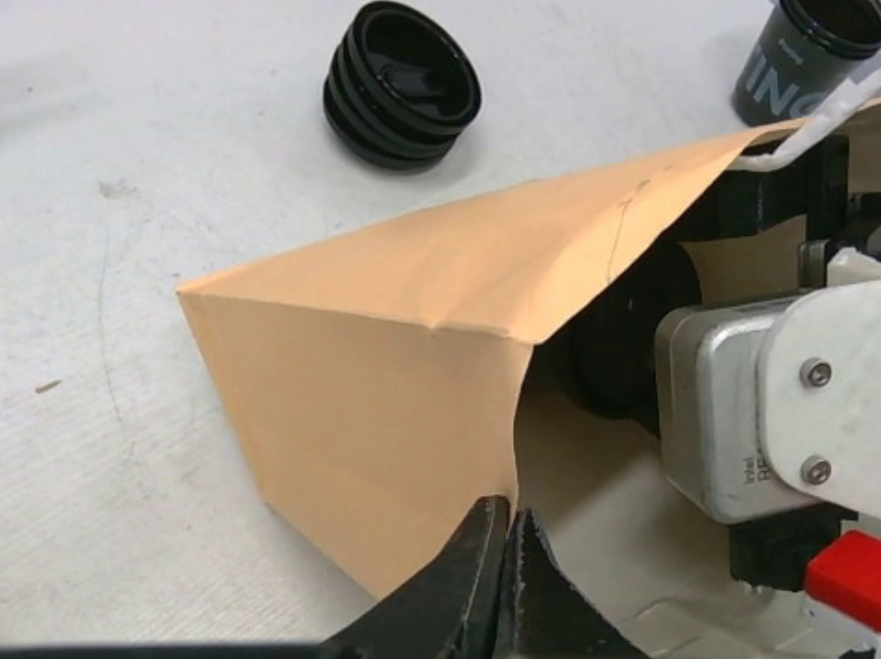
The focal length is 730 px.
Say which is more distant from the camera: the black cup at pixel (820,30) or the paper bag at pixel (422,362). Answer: The black cup.
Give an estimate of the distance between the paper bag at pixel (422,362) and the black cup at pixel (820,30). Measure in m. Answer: Approximately 0.526 m.
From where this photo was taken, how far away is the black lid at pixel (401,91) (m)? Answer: Approximately 0.453 m.
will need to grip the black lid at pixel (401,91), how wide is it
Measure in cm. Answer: Approximately 8.7 cm.
